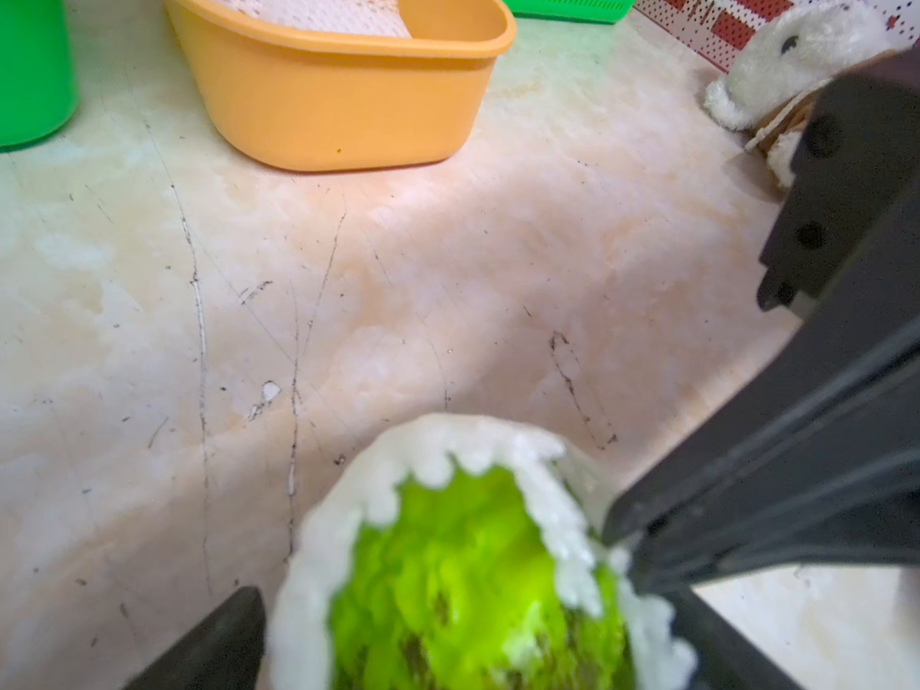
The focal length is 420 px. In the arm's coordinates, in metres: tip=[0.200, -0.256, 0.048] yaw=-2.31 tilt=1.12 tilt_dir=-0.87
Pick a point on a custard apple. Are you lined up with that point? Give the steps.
Custard apple: pixel (476, 617)
Where the gripper would land if lowered vertically: (459, 609)
Error right in the image ≈ -0.006 m (as if seen from straight overhead; perspective puts the point's pixel right of the landing spot)
Error up in the image ≈ -0.007 m
Image right, in the arm's axes = (cos(yaw), sin(yaw)) = (cos(-2.31), sin(-2.31)) = (-0.674, -0.739)
Image up, in the arm's axes = (-sin(yaw), cos(yaw)) = (0.739, -0.674)
Move = error right × image right + error up × image up = -0.006 × (-0.674, -0.739) + (-0.007) × (0.739, -0.674) = (-0.001, 0.009) m
Goal = tip + move = (0.200, -0.256) + (-0.001, 0.009) = (0.199, -0.247) m
Length of the move = √((-0.001)² + 0.009²) = 0.009 m
Lined up (within 0.02 m)? 0.009 < 0.02, so yes
